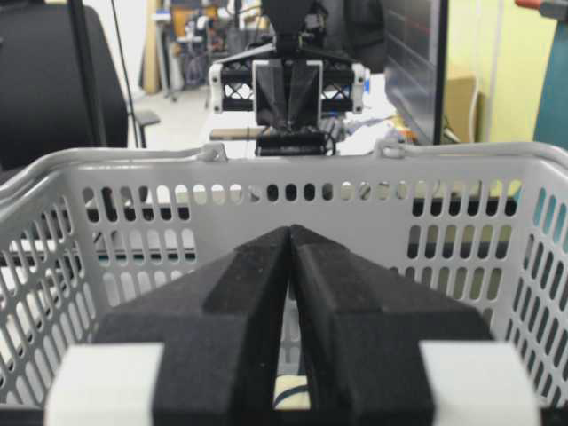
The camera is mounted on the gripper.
Now determine: the point at x=100, y=46 or the point at x=414, y=177, which is farther from the camera?
(A) the point at x=414, y=177
(B) the point at x=100, y=46
=> (B) the point at x=100, y=46
From the camera, how far is the point at x=193, y=228?
(A) 3.841 metres
(B) 0.502 metres
(C) 0.990 metres
(D) 1.950 metres
=> (B) 0.502 metres
Depth of the point at x=200, y=40 from the viewer?
(A) 2.026 metres
(B) 7.018 metres
(C) 3.770 metres
(D) 13.062 metres
=> (C) 3.770 metres
How far into the scene is the point at x=62, y=335, counting from the camera?
(A) 0.996 metres
(B) 0.683 metres
(C) 0.468 metres
=> (C) 0.468 metres
What depth does the camera see the point at x=58, y=283 at?
(A) 0.288 metres
(B) 0.456 metres
=> (B) 0.456 metres
Need depth of the point at x=509, y=380 from the camera.
(A) 0.078 metres
(B) 0.117 metres
=> (A) 0.078 metres
